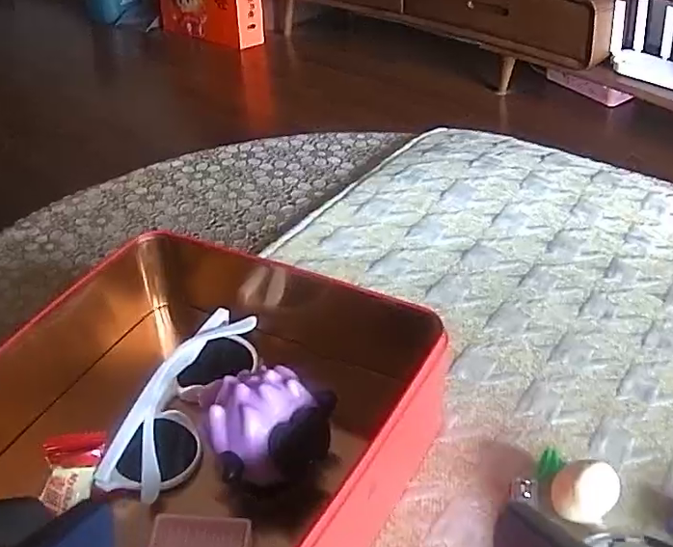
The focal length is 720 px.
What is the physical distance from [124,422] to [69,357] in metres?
0.067

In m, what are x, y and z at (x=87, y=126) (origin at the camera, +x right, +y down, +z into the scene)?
(-0.696, -0.424, 1.920)

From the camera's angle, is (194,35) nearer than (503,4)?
No

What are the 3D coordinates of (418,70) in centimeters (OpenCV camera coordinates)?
(24.4, -59.9, 205.8)

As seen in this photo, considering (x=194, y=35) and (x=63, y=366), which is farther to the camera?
(x=194, y=35)

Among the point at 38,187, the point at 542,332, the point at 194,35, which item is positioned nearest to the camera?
the point at 542,332

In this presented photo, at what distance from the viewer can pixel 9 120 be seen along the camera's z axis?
6.674ft

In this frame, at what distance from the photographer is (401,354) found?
34.9 centimetres

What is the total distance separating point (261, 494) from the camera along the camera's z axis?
31.4 cm

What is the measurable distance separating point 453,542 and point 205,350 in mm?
160

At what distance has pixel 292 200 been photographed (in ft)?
1.786

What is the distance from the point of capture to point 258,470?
0.293 metres

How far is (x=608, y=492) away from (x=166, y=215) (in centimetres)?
37.7

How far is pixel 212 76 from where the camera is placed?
2.136m

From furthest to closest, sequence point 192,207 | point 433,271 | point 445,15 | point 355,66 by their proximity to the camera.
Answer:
1. point 355,66
2. point 445,15
3. point 192,207
4. point 433,271

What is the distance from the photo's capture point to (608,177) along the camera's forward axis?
1.722 feet

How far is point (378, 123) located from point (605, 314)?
1.434m

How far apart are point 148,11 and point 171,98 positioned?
866 millimetres

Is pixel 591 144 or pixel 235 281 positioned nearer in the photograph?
pixel 235 281

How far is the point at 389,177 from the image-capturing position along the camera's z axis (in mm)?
542

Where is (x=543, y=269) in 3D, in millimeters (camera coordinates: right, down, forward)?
(134, -4, 454)

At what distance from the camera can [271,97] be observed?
195.7 cm

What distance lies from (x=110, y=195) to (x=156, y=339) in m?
0.204
